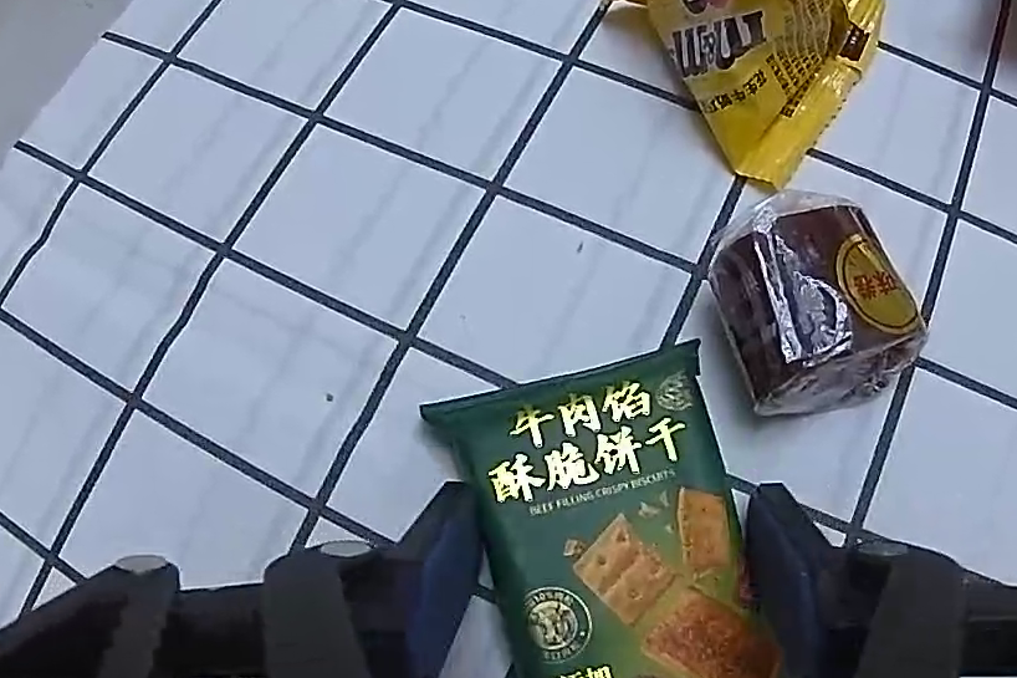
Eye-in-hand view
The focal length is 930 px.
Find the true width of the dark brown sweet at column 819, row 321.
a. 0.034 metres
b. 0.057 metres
a. 0.034 metres
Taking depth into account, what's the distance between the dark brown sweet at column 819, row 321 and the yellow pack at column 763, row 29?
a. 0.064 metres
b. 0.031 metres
a. 0.064 metres
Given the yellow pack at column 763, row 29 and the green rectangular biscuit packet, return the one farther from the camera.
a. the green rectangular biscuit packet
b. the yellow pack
b. the yellow pack
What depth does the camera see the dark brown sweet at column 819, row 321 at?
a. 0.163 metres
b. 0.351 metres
a. 0.163 metres
